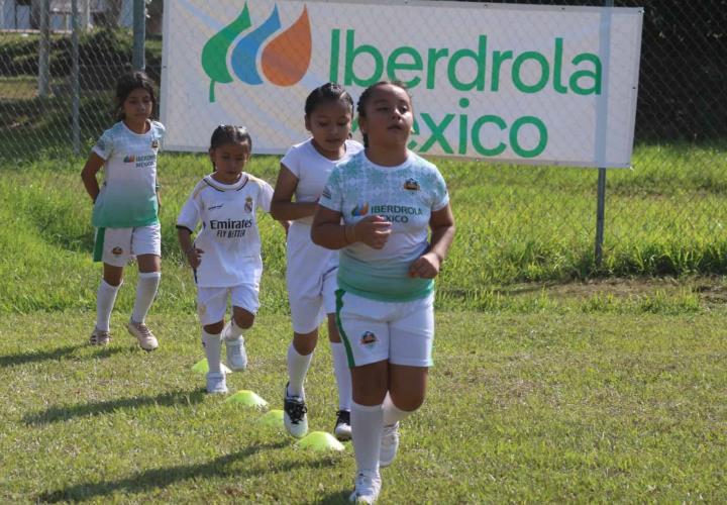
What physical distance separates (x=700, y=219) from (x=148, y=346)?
741cm

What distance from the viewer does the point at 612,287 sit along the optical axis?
17.2 meters

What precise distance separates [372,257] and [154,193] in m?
6.29

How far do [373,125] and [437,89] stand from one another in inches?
362

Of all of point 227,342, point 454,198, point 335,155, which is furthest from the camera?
point 454,198

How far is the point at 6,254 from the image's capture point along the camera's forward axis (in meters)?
17.9

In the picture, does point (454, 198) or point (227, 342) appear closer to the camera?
point (227, 342)

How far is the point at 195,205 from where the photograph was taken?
11875 mm

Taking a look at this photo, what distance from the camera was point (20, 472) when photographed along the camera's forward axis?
30.9 ft

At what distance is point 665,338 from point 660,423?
3771 mm

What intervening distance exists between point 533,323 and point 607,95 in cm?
265

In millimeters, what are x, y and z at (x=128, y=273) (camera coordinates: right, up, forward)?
(-1792, -158, 17484)

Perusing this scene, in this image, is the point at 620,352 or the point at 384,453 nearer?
the point at 384,453

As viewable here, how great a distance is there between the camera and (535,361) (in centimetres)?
1335

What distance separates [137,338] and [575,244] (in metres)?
5.05

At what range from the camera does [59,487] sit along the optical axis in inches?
357

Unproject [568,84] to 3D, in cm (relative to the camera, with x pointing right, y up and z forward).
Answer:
(155, 127, 1731)

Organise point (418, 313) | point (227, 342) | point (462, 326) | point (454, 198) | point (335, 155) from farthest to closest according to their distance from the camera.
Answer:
point (454, 198) > point (462, 326) > point (227, 342) > point (335, 155) > point (418, 313)

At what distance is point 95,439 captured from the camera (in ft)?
33.9

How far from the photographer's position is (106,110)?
3412cm

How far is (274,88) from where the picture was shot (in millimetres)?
17453

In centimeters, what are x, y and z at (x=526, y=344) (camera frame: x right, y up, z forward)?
(102, -58, 1433)
